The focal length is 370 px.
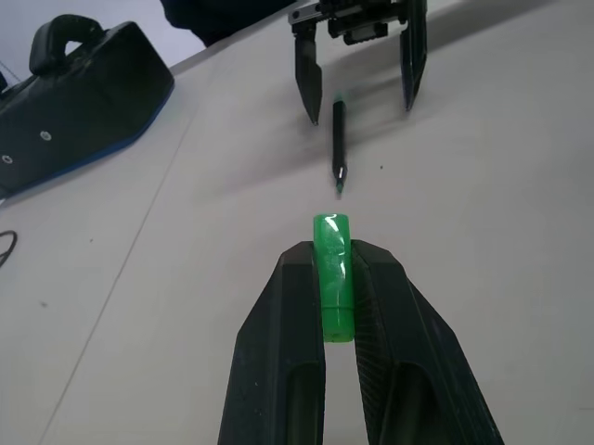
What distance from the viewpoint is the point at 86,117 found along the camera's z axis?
48.2 cm

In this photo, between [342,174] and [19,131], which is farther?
[19,131]

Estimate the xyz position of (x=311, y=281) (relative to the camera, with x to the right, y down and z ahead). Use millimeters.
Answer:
(3, 12, 75)

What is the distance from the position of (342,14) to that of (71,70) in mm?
380

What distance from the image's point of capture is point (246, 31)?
654 millimetres

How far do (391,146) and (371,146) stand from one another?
1.4cm

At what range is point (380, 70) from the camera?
314 millimetres

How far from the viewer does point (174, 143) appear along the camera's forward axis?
44.7 centimetres

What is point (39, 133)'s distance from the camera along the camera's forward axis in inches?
19.83

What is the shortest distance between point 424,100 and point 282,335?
244 millimetres

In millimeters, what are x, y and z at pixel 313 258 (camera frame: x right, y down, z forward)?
(4, 8, 87)

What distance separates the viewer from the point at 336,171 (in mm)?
249

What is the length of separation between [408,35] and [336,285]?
21.5 cm

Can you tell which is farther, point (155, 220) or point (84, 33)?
point (84, 33)

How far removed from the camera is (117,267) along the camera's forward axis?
31.4 cm

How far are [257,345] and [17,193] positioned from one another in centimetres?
71.5

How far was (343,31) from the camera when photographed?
27.0 cm

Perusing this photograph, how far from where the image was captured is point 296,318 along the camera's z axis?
66 mm

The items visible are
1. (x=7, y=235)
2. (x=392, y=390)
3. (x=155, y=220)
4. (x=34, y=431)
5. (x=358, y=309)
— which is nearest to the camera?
(x=392, y=390)

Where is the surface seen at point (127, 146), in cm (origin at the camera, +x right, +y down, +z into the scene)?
(-24.5, -11.4, 52.3)

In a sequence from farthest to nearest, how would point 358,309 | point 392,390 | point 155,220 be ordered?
point 155,220 → point 358,309 → point 392,390

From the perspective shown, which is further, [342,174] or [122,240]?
[122,240]

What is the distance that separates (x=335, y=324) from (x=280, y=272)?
0.018 meters
